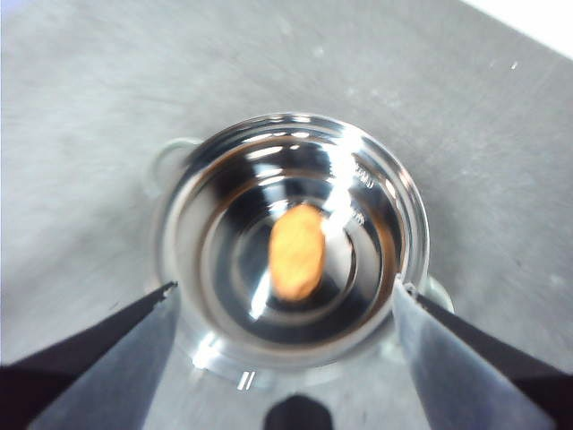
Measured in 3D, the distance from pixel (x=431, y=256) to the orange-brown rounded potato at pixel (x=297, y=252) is 6.7 inches.
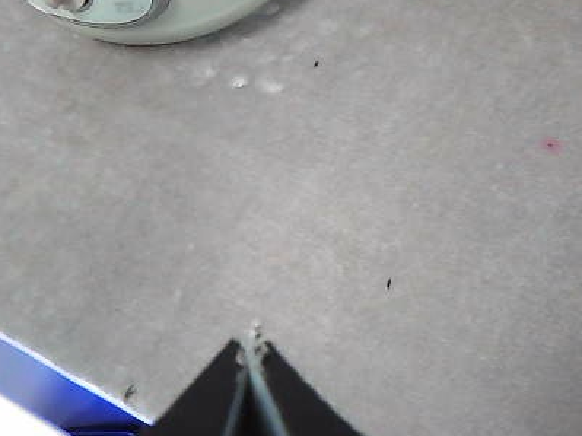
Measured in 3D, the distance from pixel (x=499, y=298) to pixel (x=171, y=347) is 7.4 inches.
